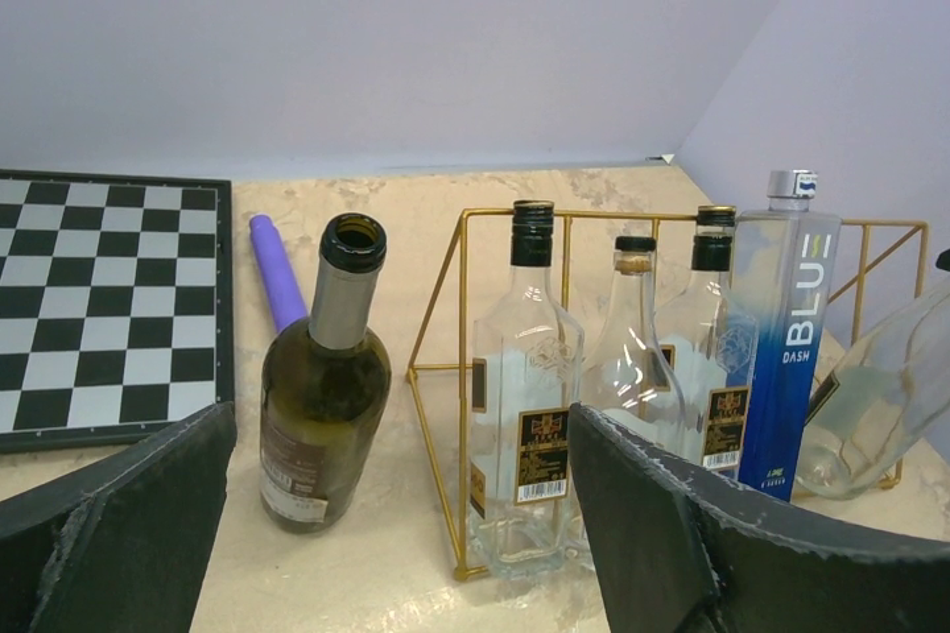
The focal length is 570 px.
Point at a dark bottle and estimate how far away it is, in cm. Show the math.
Location: (325, 396)
Edge pixels: (263, 370), (389, 375)
Size in pixels = sqrt((389 - 263)^2 + (375 - 370)^2) = 126 px
Real size: about 7.0 cm
Distance from the camera = focal length * real size / size in pixels = 570 * 7.0 / 126 = 31.7 cm
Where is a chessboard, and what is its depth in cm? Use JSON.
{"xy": [34, 290], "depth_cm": 49.1}
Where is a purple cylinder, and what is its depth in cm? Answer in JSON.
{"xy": [279, 271], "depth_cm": 55.7}
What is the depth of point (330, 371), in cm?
29.4
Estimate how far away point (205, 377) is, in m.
0.480
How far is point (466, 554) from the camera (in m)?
0.449
